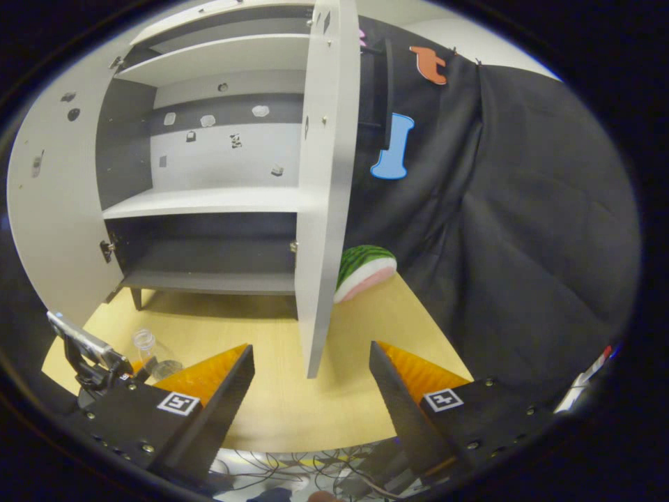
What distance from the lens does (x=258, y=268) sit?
591 millimetres

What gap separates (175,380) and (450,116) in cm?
103.8

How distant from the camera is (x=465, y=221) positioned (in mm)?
842

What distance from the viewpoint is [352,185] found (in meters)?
0.750

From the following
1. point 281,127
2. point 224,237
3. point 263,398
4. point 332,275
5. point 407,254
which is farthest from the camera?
point 407,254

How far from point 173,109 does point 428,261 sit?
1223 millimetres

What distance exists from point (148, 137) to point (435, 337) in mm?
1168

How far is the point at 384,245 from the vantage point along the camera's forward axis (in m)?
0.903

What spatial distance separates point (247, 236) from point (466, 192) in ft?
2.943

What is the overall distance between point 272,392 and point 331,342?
22.7cm

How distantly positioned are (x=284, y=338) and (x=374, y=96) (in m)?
0.916

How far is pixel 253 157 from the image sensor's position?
57.8 cm

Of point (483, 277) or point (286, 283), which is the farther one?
point (483, 277)

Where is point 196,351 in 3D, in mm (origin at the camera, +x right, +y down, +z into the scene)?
(-367, 310, 461)

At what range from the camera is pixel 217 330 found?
54.5 cm

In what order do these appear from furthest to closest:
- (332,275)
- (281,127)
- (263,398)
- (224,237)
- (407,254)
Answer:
(407,254) > (224,237) > (281,127) > (263,398) > (332,275)

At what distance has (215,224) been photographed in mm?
671

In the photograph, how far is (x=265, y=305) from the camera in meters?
0.676

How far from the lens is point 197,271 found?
53.2cm

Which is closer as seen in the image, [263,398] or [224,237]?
[263,398]

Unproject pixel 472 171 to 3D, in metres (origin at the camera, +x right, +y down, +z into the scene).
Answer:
(0.581, -0.369, 0.743)

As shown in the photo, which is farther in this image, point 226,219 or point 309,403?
point 226,219

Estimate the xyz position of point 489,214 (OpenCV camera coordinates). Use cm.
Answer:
(63.2, -16.9, 73.2)
